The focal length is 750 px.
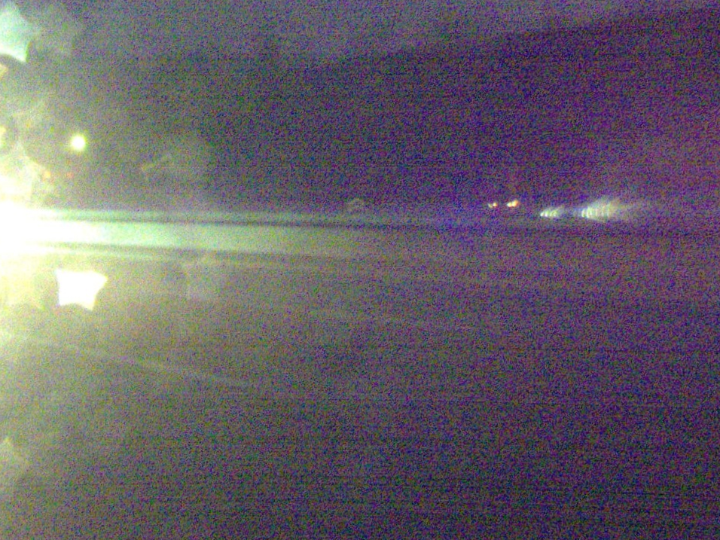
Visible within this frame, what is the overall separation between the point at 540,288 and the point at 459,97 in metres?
40.2

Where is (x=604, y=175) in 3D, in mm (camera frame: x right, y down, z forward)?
(12095, -4761, 40289)

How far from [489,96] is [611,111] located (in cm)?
1108

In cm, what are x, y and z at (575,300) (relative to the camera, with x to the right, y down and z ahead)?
(349, 47, 1341)

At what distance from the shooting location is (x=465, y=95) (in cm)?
5196

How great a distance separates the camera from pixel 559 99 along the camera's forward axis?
4526 cm

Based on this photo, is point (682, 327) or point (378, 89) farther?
point (378, 89)

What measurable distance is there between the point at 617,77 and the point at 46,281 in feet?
135

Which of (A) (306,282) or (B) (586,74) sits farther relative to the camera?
(B) (586,74)

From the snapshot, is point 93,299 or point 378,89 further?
point 378,89

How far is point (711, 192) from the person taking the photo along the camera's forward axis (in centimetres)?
3681

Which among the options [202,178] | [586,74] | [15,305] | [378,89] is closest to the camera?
[15,305]

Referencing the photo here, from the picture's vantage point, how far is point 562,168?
42.4 meters

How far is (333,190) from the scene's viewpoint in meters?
48.9

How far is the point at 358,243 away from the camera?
16.0 meters

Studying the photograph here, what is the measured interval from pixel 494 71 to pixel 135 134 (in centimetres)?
3965

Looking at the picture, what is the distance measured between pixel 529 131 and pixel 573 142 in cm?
249

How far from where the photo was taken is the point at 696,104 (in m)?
39.6

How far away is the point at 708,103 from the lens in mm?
39191

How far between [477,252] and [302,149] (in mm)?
38058

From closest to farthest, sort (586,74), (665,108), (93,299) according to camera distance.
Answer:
(93,299) → (665,108) → (586,74)

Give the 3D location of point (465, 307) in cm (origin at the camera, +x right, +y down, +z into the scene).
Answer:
(142, 49, 1097)

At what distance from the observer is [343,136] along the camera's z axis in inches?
1964
